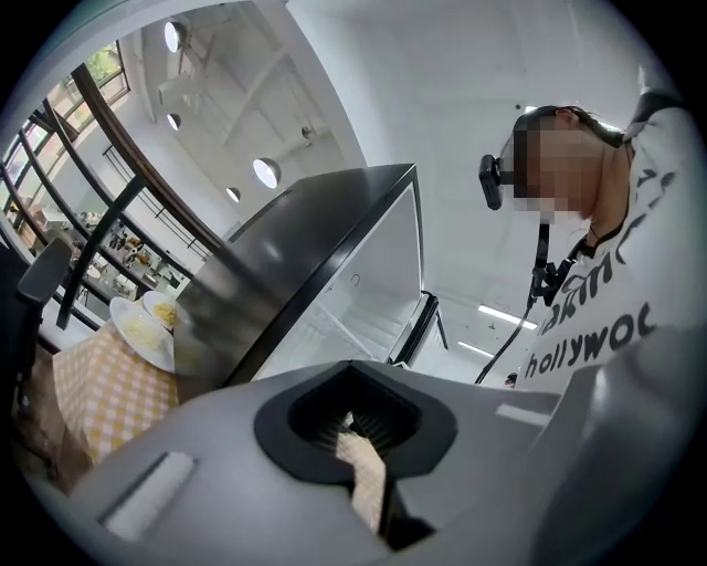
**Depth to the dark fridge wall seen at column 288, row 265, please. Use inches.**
I'd say 6.4 in.

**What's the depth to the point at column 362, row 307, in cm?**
Roughly 53.4 cm from the viewpoint.

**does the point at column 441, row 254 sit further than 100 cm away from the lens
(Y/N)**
Y

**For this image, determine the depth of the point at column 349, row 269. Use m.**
The depth is 0.504 m.

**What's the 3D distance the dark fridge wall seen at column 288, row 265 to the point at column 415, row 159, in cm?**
~247.9 cm

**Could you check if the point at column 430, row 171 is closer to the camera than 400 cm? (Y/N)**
Y

